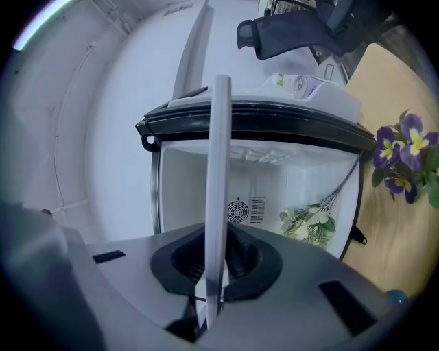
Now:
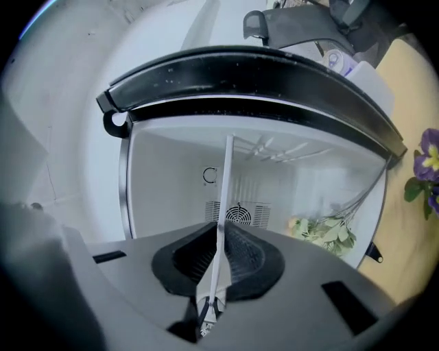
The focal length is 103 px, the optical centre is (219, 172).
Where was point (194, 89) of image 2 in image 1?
[204, 128]
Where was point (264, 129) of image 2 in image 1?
[244, 146]
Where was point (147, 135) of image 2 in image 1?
[172, 150]
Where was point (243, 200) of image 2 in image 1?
[241, 196]
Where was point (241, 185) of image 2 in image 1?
[239, 183]
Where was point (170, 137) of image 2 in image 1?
[187, 151]
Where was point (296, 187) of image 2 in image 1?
[286, 183]
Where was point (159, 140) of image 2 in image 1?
[179, 153]
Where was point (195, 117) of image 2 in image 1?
[204, 140]
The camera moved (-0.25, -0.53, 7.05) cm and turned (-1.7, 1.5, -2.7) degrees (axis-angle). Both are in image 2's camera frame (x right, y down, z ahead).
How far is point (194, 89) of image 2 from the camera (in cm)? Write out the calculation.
Same point in image 1: (204, 128)
Lens distortion: too large to triangulate
Depth by eye ~ 6.2 cm
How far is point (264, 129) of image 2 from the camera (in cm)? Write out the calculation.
Same point in image 1: (244, 146)
Lens distortion: small
Corrected for the turn = (244, 146) rotated by (1.7, -1.5, 2.7) degrees = (243, 144)
Disparity in x = 243 - 264 = -21 px
Pixels from centre = 243 - 219 = 24 px
Depth = (focal length * move right - pixels from centre * move ahead) / disparity = (103 * (-0.25) - 24 * 7.05) / (-21) = (-25.75 - 169.2) / (-21) = -194.95 / (-21) = 9.3 cm
